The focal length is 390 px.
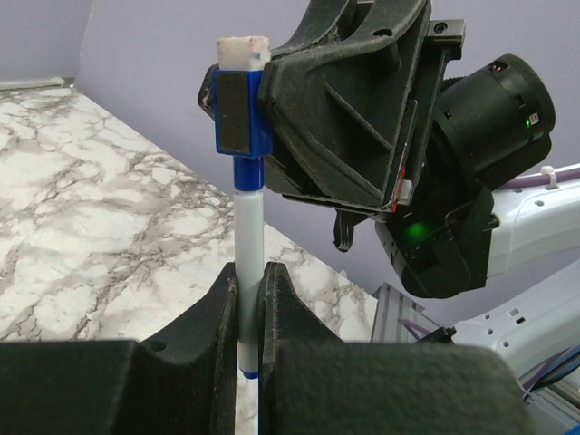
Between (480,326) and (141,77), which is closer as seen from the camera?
(480,326)

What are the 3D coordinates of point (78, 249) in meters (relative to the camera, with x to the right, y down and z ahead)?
(-0.247, 0.037, 0.445)

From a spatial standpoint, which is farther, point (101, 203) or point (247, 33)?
point (247, 33)

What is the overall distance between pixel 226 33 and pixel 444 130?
544mm

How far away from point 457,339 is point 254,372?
42.9 centimetres

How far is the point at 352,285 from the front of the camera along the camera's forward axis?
701 mm

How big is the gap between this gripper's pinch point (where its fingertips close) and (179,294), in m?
0.357

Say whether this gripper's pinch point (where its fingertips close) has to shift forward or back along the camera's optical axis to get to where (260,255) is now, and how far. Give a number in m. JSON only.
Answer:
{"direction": "back", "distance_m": 0.028}

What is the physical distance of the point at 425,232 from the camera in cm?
26.9

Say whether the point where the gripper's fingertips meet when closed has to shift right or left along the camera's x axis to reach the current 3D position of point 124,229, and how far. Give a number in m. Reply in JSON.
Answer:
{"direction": "left", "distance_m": 0.206}

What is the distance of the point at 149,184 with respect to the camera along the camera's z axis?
2.043 feet

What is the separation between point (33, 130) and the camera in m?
0.571

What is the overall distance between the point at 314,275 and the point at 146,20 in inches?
21.61

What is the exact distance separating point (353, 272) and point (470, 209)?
0.504 metres

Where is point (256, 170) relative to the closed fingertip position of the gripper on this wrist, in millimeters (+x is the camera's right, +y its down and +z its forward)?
(4, -34, -37)

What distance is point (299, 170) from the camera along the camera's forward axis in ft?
0.490

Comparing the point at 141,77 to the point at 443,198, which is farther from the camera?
the point at 141,77

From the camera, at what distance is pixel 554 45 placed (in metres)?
0.549

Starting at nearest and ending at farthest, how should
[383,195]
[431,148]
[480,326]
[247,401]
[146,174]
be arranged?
[247,401] → [383,195] → [431,148] → [480,326] → [146,174]

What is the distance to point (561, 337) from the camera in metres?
0.368

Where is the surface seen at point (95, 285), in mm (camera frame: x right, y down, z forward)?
(-214, 74, 422)

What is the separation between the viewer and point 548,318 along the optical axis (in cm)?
36.9

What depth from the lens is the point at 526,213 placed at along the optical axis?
10.93 inches

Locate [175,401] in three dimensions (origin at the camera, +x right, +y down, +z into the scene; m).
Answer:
(-0.014, 0.022, 0.046)

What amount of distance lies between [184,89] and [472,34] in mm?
484

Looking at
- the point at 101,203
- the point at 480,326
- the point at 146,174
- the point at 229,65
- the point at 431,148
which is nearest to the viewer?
the point at 229,65

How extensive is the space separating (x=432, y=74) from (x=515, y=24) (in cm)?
48.5
